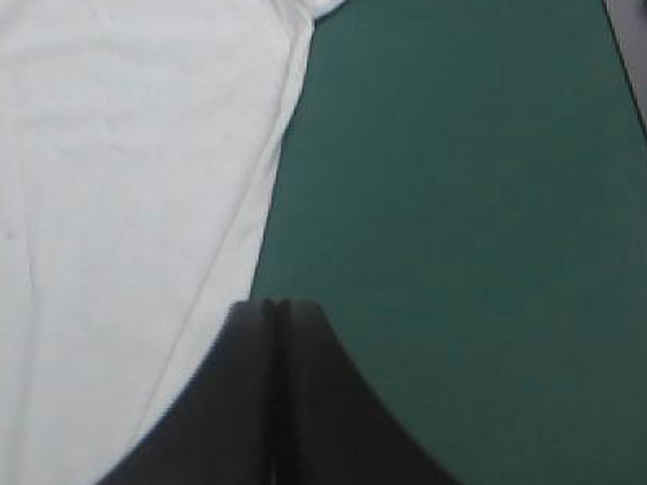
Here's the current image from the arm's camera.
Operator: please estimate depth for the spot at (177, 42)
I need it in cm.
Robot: roughly 44.1 cm
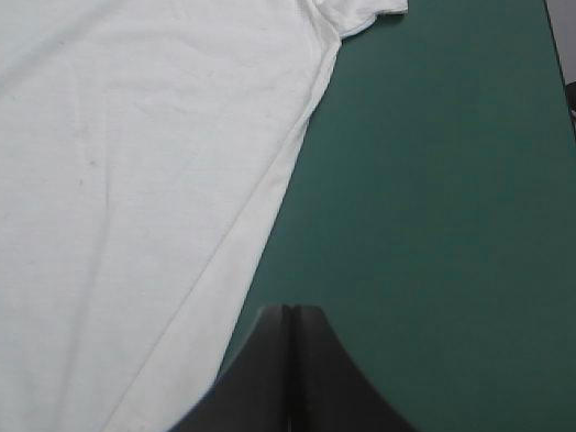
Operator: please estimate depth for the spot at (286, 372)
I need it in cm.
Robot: roughly 9.5 cm
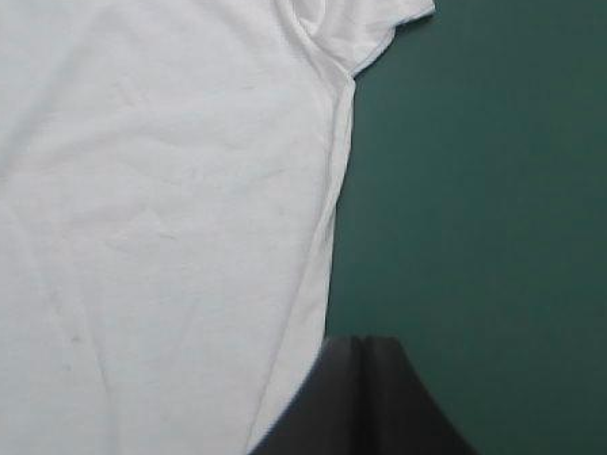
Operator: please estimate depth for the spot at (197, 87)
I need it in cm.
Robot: roughly 38.3 cm
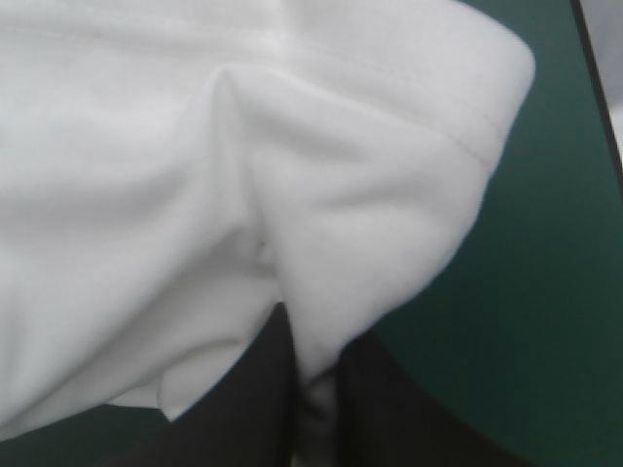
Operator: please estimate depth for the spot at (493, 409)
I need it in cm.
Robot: roughly 17.8 cm
